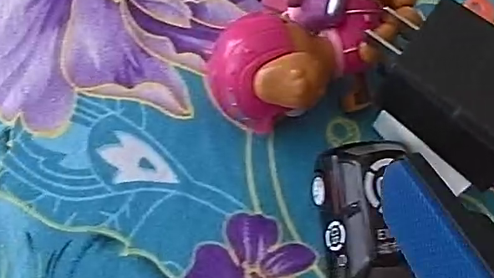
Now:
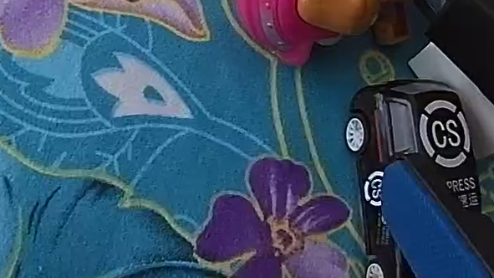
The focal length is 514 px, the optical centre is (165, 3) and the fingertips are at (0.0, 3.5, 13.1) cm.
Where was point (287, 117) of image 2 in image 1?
[259, 179]
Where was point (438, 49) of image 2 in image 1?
[388, 114]
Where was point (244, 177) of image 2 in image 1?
[222, 230]
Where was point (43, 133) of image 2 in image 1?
[57, 197]
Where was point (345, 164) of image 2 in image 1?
[311, 216]
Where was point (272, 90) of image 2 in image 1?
[247, 157]
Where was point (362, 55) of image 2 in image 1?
[329, 122]
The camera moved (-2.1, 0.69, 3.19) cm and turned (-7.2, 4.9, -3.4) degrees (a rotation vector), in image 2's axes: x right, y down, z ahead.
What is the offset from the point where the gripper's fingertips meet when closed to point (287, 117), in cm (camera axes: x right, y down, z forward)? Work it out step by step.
Same point in image 1: (259, 179)
Lens distortion: noticeable, but triangulation still works here
Corrected for the turn = (259, 179) rotated by (7.2, -4.9, 3.4) degrees = (204, 112)
Shift in x = 204 - 287 = -83 px
Pixels from centre = 204 - 165 = 39 px
Depth = (focal length * move right - pixels from centre * move ahead) / shift = (514 * (-2.1) - 39 * 3.19) / (-83) = (-1079.4 - 124.41) / (-83) = -1203.81 / (-83) = 14.5 cm
Right of the camera ~ 3.6 cm
Down from the camera ~ 3.3 cm
Offset = (right, down, depth) - fingertips = (3.6, 3.3, 14.5) - (0.0, 3.5, 13.1) = (3.6, -0.2, 1.4) cm
Would the fingertips close on that exact spot? maybe
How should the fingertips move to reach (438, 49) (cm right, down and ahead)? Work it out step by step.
Same point in image 1: (388, 114)
Lens distortion: too large to triangulate
Depth by eye ~ 14.0 cm
Right of the camera ~ 8.3 cm
Down from the camera ~ 1.4 cm
Offset = (right, down, depth) - fingertips = (8.3, 1.4, 14.0) - (0.0, 3.5, 13.1) = (8.3, -2.1, 0.9) cm
Would the fingertips close on that exact spot? no
